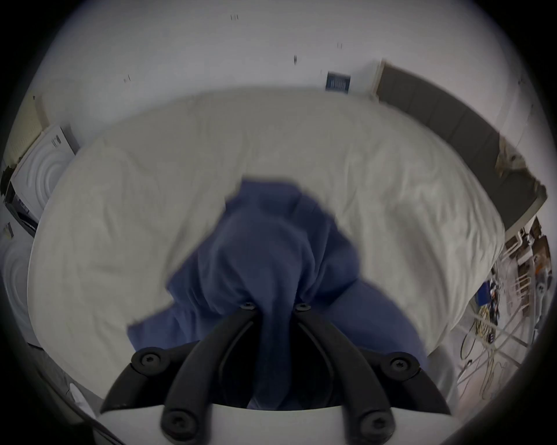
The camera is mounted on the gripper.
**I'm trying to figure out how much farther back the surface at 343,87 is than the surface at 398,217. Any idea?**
0.559 m, approximately.

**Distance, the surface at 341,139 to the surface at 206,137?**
I get 0.327 m.

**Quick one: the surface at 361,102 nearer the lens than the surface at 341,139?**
No

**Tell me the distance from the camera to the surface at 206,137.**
Looks like 0.330 m.

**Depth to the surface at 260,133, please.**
Maybe 0.342 m.

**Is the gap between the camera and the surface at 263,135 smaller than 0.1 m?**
No

